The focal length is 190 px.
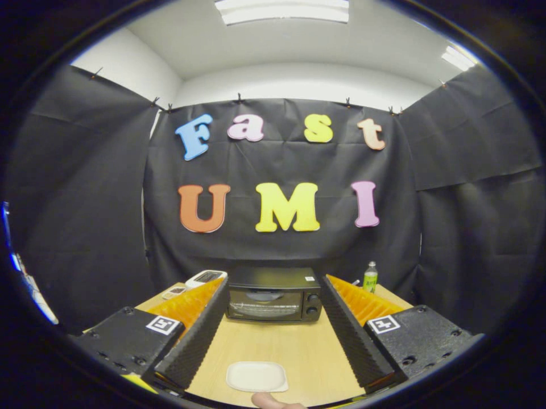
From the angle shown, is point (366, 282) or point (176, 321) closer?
point (176, 321)

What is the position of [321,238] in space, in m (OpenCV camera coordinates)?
(0.258, 0.211, 0.962)

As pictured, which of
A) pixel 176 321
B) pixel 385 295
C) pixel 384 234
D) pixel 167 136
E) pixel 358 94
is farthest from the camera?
pixel 358 94

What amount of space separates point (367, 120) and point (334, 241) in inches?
42.62

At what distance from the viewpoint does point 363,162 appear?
43.04 inches

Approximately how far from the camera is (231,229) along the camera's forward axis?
3.246ft

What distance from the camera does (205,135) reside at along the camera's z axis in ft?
3.734

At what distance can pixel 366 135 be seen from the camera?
1144 mm

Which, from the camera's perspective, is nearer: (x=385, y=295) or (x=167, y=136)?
(x=385, y=295)

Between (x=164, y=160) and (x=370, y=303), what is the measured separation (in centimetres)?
131.6

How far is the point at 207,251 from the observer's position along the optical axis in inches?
37.25

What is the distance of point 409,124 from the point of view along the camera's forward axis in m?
1.028

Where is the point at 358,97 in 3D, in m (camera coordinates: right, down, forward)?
(0.763, -1.122, 1.293)

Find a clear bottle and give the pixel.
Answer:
[370,276]

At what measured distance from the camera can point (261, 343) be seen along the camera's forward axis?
40.6 centimetres

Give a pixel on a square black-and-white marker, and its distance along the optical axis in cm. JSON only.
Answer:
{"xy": [162, 325], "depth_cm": 5.7}

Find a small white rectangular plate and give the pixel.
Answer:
(256, 376)

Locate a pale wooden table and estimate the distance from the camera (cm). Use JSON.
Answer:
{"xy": [301, 346], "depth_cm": 38.2}

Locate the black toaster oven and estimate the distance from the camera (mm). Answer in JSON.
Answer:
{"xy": [274, 294], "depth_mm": 506}

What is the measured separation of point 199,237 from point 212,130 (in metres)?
0.816

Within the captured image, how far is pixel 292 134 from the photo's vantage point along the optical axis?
115.2 cm

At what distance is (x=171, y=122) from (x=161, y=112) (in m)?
0.160
